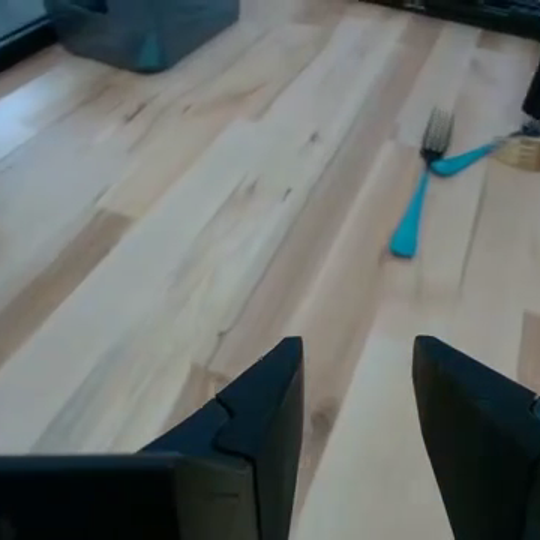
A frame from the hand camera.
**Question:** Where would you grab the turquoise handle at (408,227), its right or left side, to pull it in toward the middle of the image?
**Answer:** left

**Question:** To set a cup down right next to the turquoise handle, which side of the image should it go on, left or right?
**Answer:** right

